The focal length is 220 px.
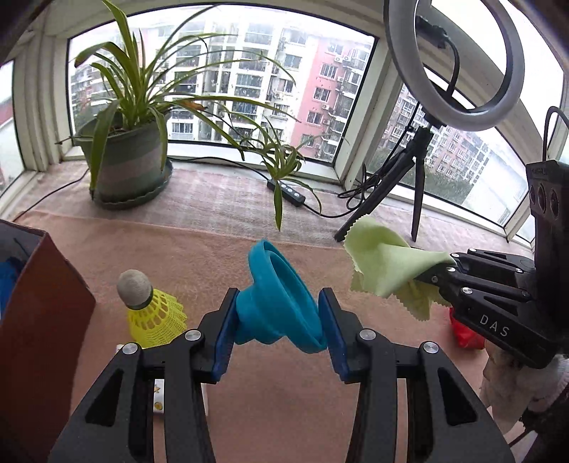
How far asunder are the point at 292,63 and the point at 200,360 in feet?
1.318

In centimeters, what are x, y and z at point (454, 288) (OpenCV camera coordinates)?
(10.1, 3.0, 9.6)

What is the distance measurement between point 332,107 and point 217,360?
412mm

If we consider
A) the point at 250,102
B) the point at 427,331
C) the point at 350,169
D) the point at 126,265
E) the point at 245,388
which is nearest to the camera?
the point at 245,388

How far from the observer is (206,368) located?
0.063 metres

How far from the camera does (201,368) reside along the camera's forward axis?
63 mm

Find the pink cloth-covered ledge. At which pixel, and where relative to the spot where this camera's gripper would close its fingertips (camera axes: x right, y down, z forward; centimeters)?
(284, 402), offset (0.4, 10.6, 1.7)

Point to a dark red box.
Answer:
(38, 320)

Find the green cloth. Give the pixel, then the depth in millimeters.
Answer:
(385, 261), 144 millimeters

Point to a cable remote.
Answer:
(290, 190)

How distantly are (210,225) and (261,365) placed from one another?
0.598 ft

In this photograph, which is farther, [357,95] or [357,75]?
[357,95]

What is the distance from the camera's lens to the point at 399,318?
22.9cm

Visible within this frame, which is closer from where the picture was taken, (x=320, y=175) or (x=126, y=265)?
(x=126, y=265)

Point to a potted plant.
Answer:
(128, 171)

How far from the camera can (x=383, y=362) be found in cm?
6.1

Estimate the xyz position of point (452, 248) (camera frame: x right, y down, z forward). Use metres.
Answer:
(0.380, 0.026, 0.375)

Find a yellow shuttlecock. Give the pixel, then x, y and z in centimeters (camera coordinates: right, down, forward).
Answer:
(149, 306), at (-9.5, 5.0, 13.3)

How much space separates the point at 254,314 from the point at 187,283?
0.146 meters

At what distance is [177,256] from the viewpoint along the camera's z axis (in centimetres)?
22.7

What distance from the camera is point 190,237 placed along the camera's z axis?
0.249 metres

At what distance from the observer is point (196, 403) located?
46 millimetres

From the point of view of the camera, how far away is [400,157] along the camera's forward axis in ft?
0.853
